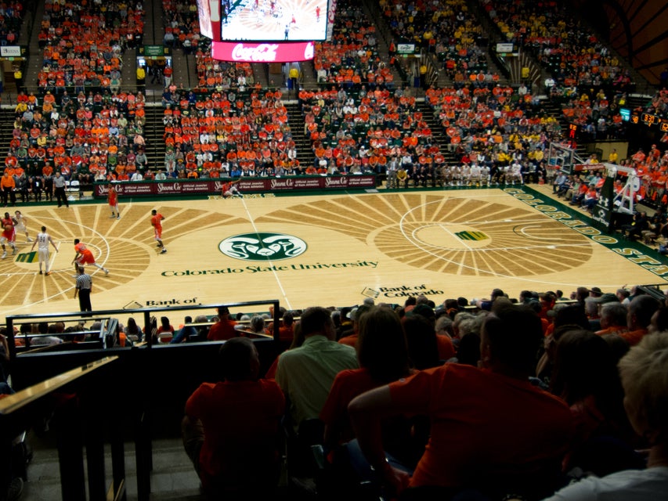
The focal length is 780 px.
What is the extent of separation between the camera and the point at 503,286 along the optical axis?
59.5 feet

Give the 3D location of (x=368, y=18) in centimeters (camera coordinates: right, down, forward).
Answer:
(179, -1251, 4217)

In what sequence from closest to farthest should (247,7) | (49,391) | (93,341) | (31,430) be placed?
(49,391)
(31,430)
(93,341)
(247,7)

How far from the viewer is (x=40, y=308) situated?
16.2 meters

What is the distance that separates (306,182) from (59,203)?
8.75 m

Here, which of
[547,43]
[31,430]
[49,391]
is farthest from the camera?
[547,43]

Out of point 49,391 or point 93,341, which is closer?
point 49,391

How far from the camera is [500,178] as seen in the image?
30.3 metres

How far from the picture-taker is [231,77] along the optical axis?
35.7 metres

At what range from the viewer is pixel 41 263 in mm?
18774

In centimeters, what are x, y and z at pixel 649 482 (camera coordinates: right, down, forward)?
(76, 57, 196)

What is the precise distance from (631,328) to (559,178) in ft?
75.7

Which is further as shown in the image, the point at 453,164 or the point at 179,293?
the point at 453,164

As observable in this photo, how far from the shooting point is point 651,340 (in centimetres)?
224

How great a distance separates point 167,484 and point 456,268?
49.6ft

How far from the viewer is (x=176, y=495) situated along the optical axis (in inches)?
176

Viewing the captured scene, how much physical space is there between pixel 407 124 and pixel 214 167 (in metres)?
8.79

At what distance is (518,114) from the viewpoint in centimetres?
3421

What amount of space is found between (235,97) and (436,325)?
88.1 ft

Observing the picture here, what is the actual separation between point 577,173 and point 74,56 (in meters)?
22.5

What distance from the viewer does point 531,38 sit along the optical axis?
40873mm

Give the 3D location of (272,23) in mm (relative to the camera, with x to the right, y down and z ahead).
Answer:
(-2087, -7661, 26120)

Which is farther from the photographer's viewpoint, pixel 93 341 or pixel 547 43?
pixel 547 43
